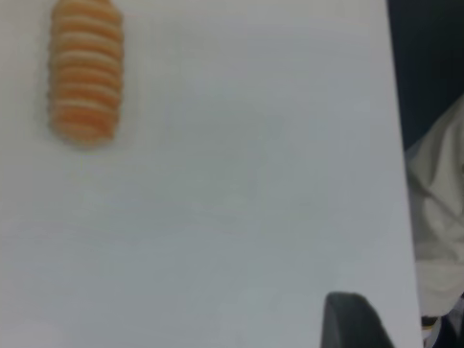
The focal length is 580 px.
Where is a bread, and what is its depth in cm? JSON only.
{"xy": [86, 51], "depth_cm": 49.0}
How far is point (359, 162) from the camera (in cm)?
54.8
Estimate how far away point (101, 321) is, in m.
0.46
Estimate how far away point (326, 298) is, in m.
0.50
